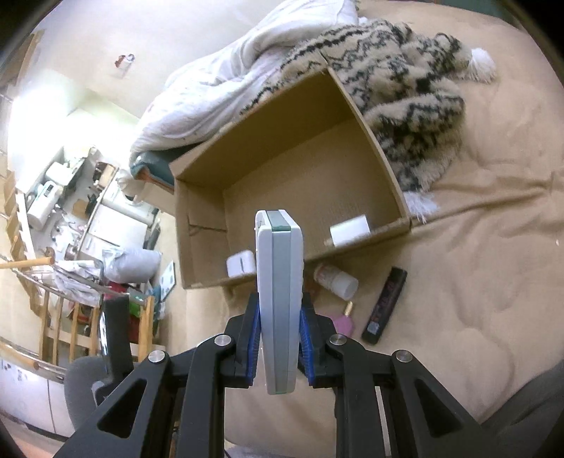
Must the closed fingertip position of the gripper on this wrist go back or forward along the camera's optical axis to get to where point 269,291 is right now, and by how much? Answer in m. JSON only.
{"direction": "back", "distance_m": 0.038}

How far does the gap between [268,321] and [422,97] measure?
276 mm

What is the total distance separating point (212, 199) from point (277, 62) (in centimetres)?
52.0

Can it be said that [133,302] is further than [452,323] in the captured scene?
Yes

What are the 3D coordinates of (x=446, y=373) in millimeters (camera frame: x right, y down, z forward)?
(153, 119, 129)

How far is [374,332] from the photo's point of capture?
7.40 inches

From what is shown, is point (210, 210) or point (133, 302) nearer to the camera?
point (210, 210)

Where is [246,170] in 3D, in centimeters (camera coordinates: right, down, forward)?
(-5.8, -12.7, 35.1)

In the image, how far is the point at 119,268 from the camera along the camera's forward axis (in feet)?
5.02

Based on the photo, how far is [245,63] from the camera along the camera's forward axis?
53.9 cm

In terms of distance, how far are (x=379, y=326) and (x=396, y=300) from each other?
31 mm

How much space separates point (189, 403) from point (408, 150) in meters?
0.30

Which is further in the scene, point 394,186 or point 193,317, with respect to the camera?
point 193,317

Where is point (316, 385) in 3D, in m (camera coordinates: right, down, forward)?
(0.013, 0.049, 0.064)

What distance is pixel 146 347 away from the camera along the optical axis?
3.795ft

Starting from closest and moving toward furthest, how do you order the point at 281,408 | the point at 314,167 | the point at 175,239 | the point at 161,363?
1. the point at 161,363
2. the point at 281,408
3. the point at 314,167
4. the point at 175,239

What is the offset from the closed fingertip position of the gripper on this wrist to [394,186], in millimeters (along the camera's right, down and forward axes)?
(85, -81, 16)

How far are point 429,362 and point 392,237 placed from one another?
13.9 centimetres

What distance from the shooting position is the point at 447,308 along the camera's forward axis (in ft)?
0.51

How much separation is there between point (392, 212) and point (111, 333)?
1.032 ft

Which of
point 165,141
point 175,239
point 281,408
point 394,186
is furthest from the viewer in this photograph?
point 175,239

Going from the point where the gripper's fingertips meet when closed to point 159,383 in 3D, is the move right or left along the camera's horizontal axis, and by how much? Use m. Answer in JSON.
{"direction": "left", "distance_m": 0.040}

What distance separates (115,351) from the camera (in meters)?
0.13

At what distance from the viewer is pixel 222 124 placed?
22.31 inches

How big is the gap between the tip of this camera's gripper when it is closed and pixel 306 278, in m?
0.14

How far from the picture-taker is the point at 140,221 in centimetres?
254.8

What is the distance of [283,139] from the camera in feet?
0.95
